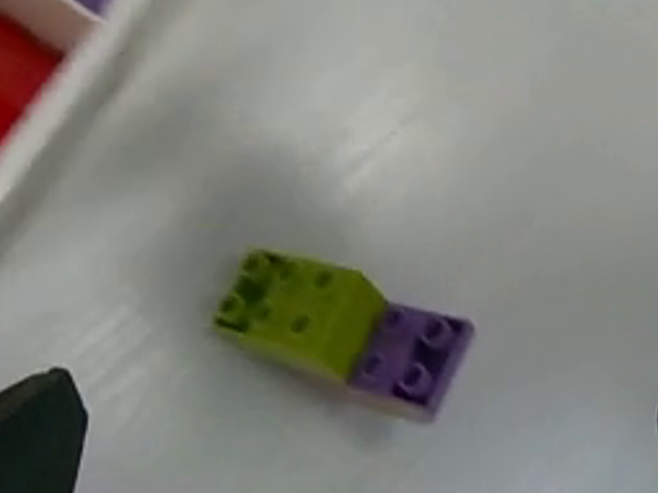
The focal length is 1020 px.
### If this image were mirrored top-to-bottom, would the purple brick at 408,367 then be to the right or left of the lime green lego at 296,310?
Right.

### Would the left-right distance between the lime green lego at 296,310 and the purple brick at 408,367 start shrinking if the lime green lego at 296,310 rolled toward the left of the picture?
No.

